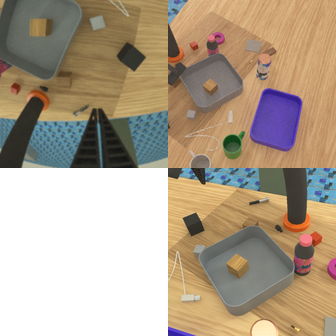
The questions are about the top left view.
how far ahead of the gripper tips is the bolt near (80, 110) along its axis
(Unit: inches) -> ~7.8 in.
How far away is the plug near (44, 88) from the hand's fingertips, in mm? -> ~274 mm.
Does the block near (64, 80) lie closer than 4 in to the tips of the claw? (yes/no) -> No.
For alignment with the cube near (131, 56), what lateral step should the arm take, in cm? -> 9.1 cm right.
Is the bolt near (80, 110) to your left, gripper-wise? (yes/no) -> Yes.
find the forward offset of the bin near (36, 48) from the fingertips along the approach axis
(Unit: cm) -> ~20.7 cm.
